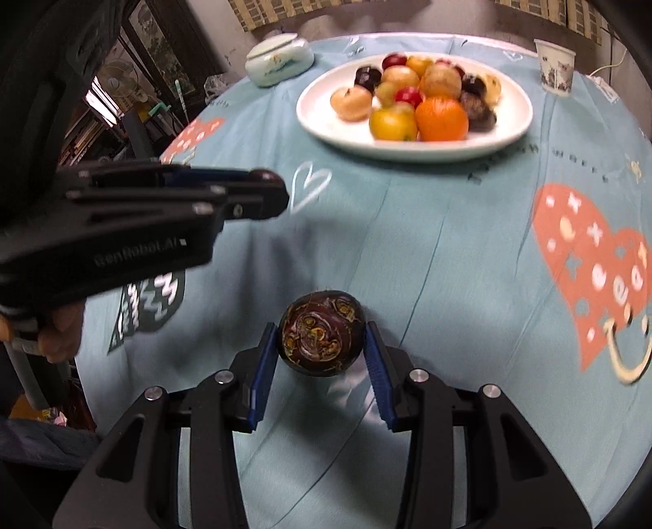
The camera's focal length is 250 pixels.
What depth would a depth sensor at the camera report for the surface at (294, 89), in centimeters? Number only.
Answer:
32.7
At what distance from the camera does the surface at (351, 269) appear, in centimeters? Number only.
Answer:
16.1
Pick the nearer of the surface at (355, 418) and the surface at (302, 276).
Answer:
surface at (355, 418)
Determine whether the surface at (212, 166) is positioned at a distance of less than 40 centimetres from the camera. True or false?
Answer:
True.
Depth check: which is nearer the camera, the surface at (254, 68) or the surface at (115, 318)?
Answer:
surface at (115, 318)
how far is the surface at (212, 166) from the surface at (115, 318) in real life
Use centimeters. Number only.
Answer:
23.3
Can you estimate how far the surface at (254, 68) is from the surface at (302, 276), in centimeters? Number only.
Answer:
42.7
